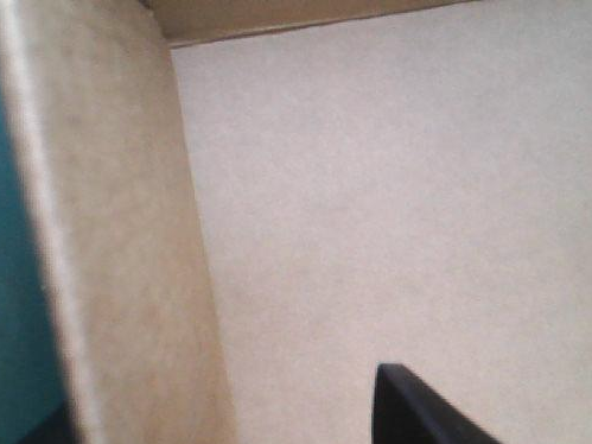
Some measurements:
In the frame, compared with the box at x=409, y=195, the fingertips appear lower.
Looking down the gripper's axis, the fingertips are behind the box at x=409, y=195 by 8 centimetres.
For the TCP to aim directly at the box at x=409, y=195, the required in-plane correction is 5 centimetres right and 2 centimetres up.
